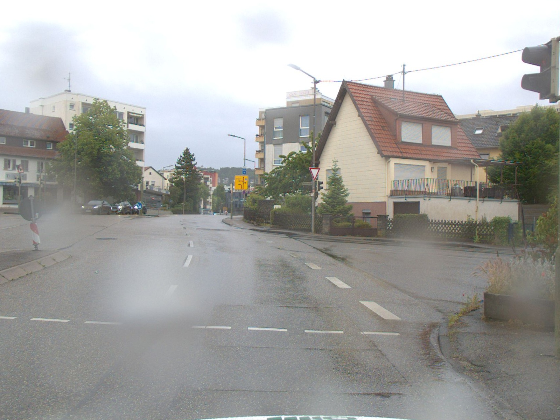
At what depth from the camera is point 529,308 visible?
6.89 meters

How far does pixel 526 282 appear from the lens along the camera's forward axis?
300 inches

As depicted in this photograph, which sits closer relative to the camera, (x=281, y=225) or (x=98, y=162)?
(x=281, y=225)

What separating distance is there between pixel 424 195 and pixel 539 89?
82.1 ft

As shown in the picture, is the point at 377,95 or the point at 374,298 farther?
the point at 377,95

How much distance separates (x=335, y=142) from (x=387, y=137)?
463 centimetres

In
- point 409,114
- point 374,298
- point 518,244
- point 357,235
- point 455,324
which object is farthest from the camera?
point 409,114

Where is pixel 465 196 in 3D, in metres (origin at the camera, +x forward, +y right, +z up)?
(31.26, 10.27, 0.73)

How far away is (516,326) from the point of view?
6906 mm

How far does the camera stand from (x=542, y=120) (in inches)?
1559

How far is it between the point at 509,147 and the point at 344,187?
43.8 feet

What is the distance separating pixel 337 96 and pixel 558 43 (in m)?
31.3

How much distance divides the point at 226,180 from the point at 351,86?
2905 centimetres

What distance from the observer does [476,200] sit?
3175cm

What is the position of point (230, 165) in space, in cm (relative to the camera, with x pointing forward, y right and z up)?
(6229, -548, 468)

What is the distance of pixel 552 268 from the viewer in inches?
302

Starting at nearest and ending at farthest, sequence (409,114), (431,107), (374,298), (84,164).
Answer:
(374,298), (409,114), (431,107), (84,164)

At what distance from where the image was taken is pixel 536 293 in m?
7.02

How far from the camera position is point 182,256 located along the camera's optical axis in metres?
16.1

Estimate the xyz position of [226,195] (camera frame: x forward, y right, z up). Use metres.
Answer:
(62.17, -5.89, 1.58)

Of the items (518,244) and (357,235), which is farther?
(357,235)

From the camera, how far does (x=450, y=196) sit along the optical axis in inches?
1207

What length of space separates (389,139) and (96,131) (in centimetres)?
4850
